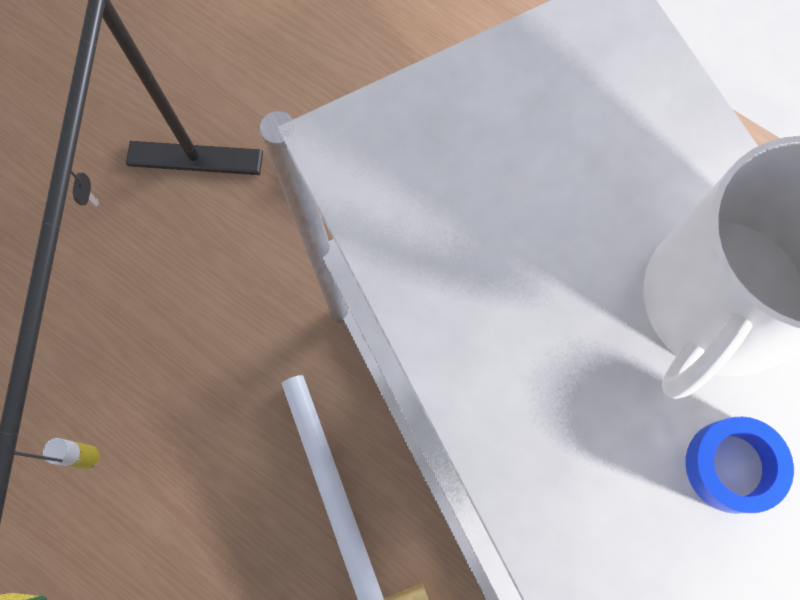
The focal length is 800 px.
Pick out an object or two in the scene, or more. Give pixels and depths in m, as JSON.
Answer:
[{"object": "mug", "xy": [708, 286], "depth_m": 0.361}]

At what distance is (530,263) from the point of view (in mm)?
453

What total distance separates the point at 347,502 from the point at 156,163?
0.455 meters

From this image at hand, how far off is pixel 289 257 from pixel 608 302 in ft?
1.789

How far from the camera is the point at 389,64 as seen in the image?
3.267ft

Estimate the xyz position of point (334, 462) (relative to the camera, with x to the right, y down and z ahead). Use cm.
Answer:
(-7.0, 17.3, 85.6)

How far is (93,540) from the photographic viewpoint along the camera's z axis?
850 millimetres

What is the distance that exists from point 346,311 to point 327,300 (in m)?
0.064

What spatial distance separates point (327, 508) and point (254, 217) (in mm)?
346

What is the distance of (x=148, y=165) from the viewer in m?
0.954

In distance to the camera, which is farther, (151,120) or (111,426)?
(151,120)

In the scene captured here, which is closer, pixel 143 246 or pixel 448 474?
pixel 448 474

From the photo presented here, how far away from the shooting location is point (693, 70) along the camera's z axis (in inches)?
19.03

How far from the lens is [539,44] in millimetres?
489

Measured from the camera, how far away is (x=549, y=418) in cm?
43.0

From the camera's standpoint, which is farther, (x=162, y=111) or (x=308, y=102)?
(x=308, y=102)

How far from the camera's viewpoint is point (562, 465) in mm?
423

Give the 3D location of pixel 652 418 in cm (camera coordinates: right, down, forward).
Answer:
(13.5, 6.3, 42.9)
